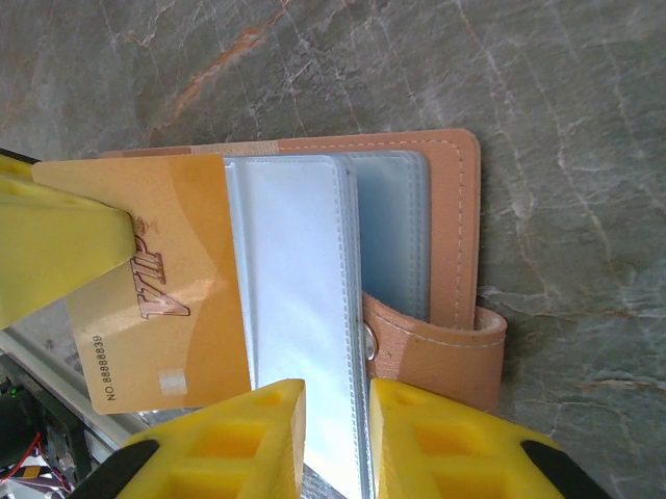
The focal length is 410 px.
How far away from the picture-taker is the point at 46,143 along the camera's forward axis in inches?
9.34

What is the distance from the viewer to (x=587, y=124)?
76 mm

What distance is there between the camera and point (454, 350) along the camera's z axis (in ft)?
0.273

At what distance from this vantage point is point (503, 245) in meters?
0.091

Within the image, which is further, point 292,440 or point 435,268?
point 435,268

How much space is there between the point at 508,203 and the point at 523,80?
0.025 meters

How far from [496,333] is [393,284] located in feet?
0.085

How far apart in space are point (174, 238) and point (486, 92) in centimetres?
9.4

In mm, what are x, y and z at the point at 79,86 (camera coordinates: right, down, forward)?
(-126, -78, 197)

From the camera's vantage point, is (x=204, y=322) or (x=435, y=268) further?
(x=204, y=322)

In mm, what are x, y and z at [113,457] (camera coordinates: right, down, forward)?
(-33, 31, 59)

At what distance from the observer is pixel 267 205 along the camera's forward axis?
10.8cm

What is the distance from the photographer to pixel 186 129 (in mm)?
152

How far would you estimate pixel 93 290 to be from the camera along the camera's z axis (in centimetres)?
12.5

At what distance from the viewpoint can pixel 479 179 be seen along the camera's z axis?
8.8cm

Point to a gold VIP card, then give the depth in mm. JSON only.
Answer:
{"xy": [156, 281], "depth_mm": 125}

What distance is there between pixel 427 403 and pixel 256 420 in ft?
0.104
